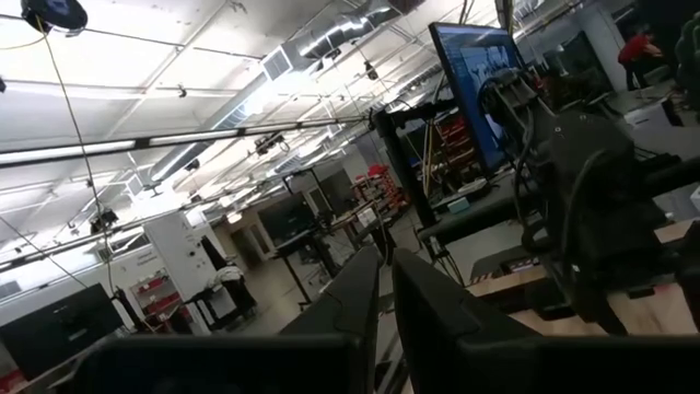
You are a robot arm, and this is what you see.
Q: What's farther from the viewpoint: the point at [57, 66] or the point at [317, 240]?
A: The point at [317, 240] is farther.
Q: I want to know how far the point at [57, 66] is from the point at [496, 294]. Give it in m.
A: Roughly 3.12 m.
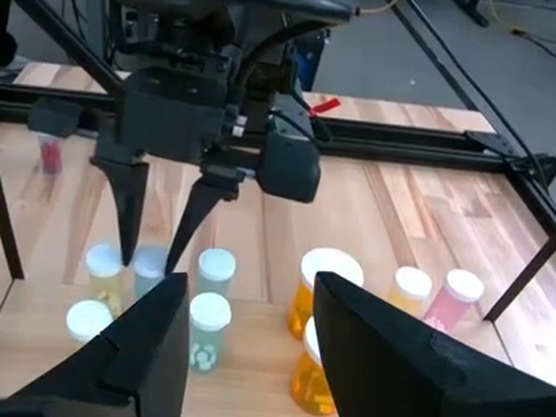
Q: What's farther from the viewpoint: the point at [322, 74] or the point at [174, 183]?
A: The point at [322, 74] is farther.
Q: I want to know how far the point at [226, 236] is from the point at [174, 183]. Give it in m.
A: Roughly 0.11 m.
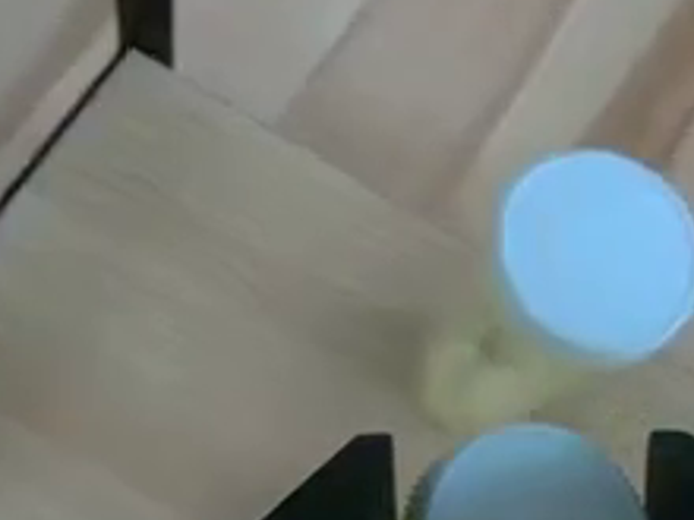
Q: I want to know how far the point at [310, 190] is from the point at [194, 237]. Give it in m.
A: Roughly 0.02 m.
